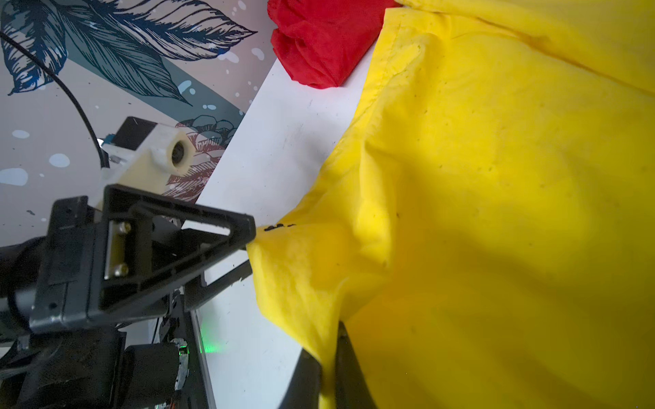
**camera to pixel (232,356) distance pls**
262 millimetres

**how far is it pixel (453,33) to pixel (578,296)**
186 millimetres

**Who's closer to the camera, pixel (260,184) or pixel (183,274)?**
pixel (183,274)

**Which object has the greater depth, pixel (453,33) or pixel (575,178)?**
pixel (453,33)

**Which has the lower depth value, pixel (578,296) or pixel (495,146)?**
pixel (578,296)

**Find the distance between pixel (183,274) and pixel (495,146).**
185 millimetres

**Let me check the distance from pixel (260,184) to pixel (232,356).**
203 millimetres

